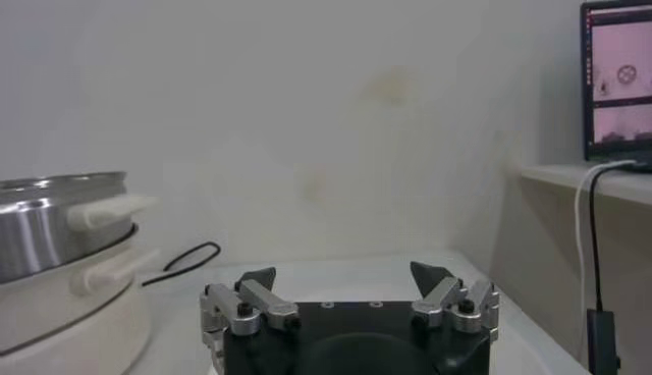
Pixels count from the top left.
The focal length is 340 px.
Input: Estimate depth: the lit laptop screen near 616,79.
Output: 0.554 meters
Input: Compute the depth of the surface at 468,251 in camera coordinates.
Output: 0.684 meters
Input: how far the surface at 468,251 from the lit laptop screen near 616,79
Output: 0.386 meters
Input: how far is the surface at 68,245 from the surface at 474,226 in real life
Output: 0.651 meters
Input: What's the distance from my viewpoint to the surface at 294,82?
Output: 0.627 meters
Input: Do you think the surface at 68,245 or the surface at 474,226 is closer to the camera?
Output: the surface at 68,245
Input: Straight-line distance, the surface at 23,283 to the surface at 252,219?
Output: 0.400 meters
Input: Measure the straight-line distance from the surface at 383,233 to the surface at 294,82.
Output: 0.340 meters
